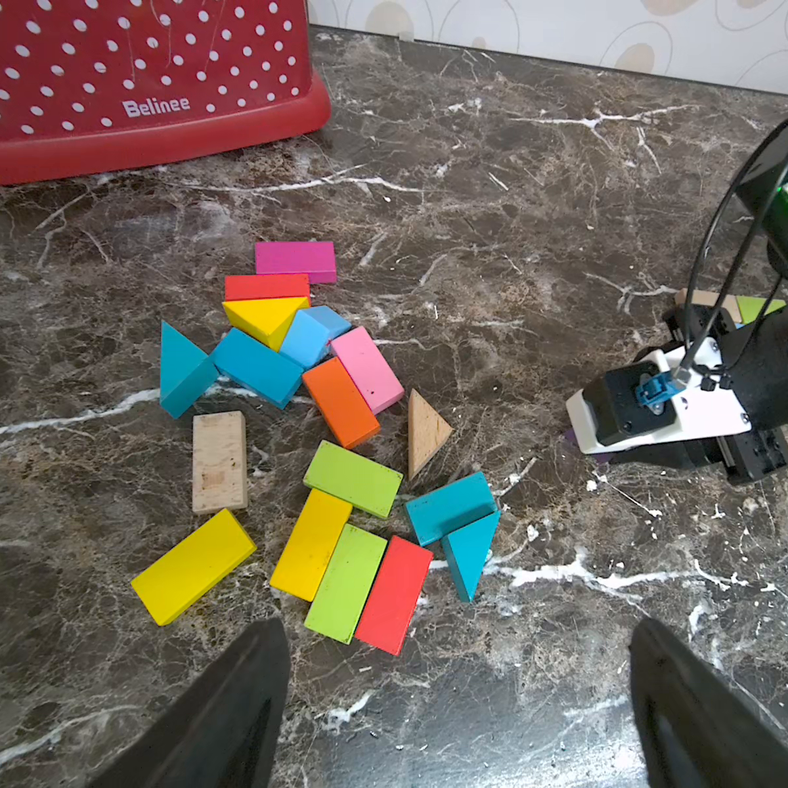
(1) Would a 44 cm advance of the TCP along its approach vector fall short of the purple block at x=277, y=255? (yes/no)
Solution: no
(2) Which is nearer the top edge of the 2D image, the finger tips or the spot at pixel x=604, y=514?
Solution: The spot at pixel x=604, y=514 is nearer the top of the 2D image than the finger tips.
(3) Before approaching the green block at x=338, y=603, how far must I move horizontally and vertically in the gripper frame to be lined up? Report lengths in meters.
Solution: Move the gripper 0.070 m to the left and 0.140 m down.
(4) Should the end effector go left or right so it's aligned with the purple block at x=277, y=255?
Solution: Left, judging by the image.
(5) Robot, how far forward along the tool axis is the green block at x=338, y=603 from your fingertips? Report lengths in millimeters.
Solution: I'd say 124 mm.
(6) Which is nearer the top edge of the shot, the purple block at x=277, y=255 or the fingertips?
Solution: The purple block at x=277, y=255 is closer to the top edge than the fingertips.
